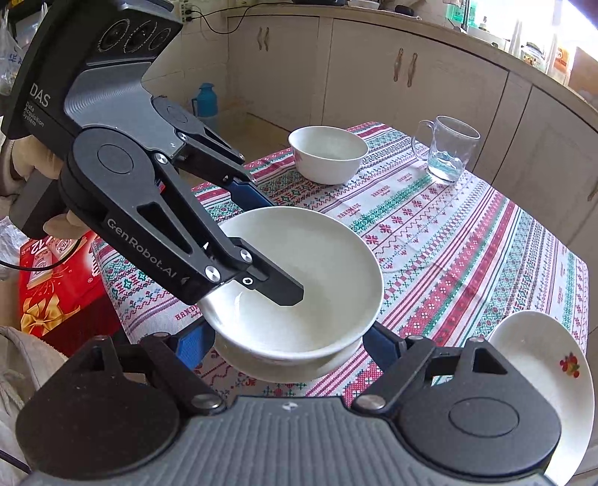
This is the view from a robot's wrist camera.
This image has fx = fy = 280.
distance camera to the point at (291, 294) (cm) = 14.6
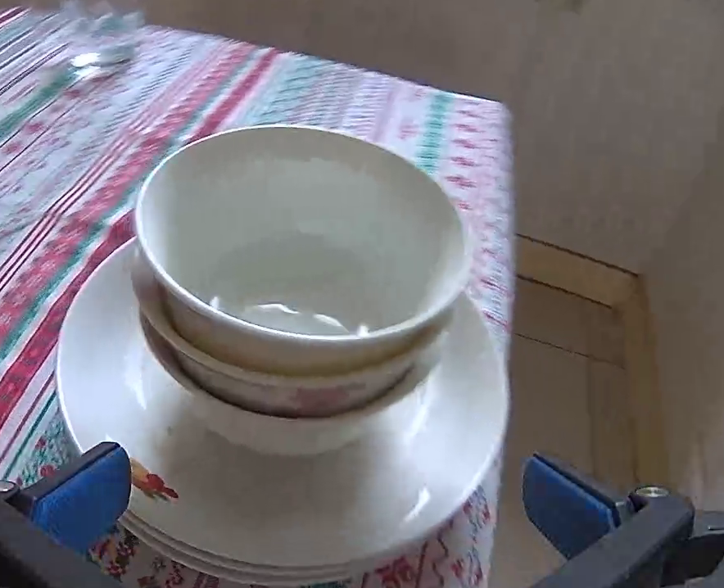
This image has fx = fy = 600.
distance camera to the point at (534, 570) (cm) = 81.5
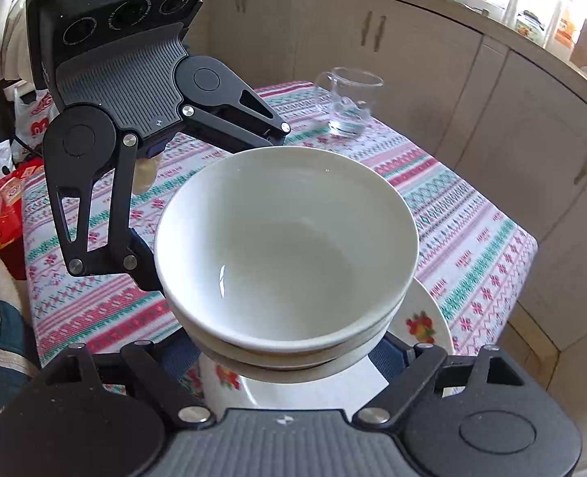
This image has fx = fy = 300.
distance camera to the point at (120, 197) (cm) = 13.0
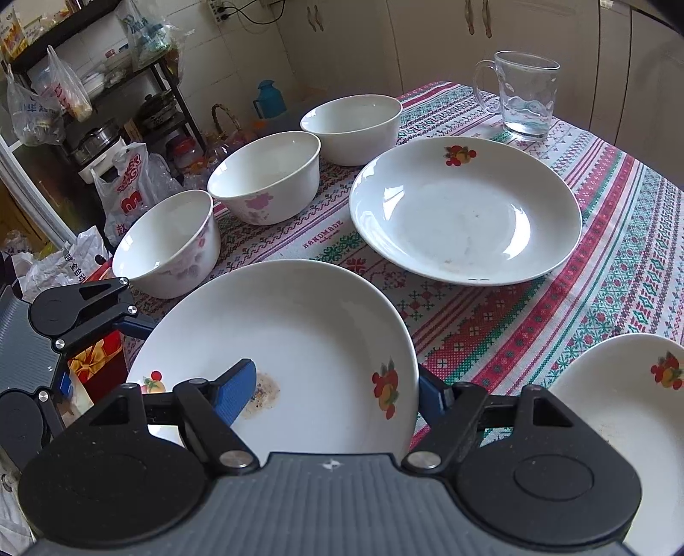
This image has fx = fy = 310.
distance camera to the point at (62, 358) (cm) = 14.9
